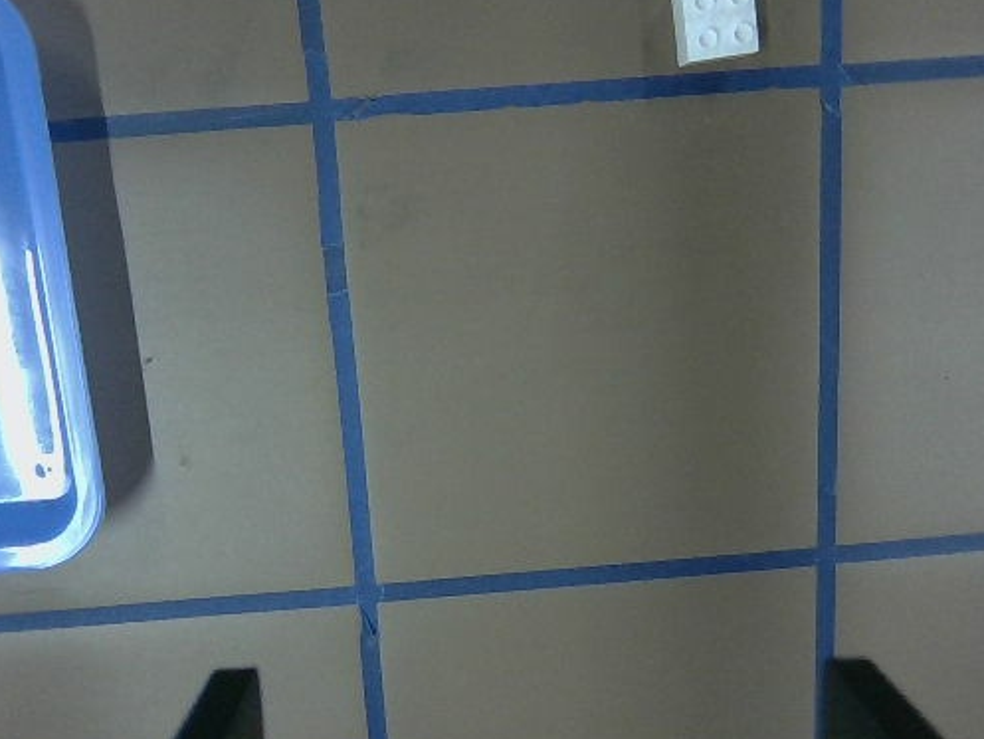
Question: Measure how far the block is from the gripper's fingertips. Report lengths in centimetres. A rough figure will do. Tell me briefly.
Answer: approx 33cm

